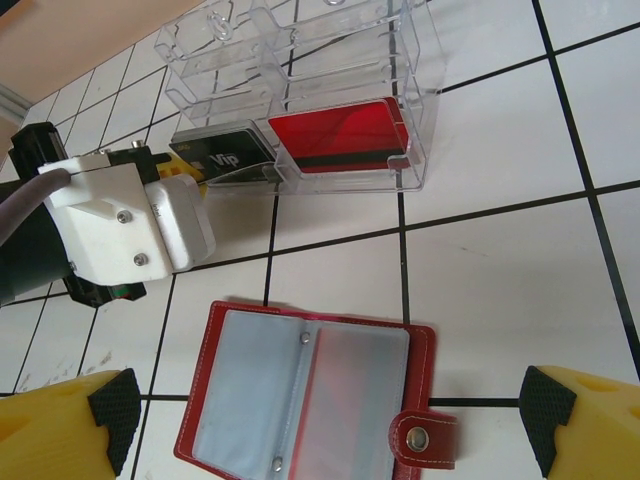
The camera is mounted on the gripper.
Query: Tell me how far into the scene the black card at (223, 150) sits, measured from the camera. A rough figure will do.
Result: Estimated at 30 centimetres.
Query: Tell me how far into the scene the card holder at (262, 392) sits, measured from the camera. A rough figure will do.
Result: Estimated at 24 centimetres.
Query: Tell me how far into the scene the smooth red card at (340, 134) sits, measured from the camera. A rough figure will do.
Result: Estimated at 25 centimetres.
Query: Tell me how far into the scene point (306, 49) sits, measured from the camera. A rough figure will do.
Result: Estimated at 37 centimetres.
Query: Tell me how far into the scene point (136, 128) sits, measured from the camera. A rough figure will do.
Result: Estimated at 48 centimetres.
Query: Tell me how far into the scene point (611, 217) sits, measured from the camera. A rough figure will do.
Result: Estimated at 19 centimetres.
